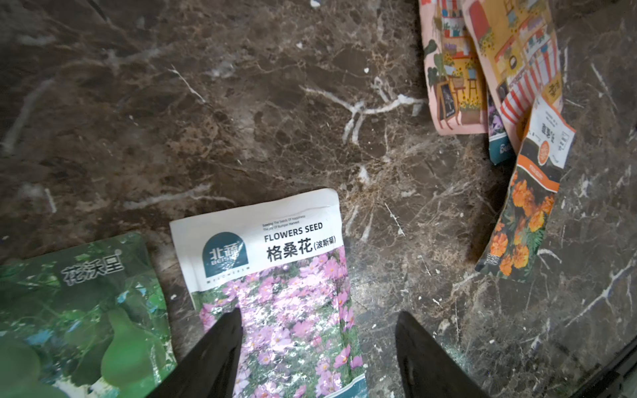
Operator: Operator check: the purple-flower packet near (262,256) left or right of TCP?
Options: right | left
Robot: left
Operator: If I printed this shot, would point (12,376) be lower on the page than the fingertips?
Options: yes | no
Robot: yes
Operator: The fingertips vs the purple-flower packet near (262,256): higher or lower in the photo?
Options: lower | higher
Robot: lower
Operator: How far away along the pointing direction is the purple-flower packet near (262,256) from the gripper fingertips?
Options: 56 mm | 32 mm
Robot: 56 mm
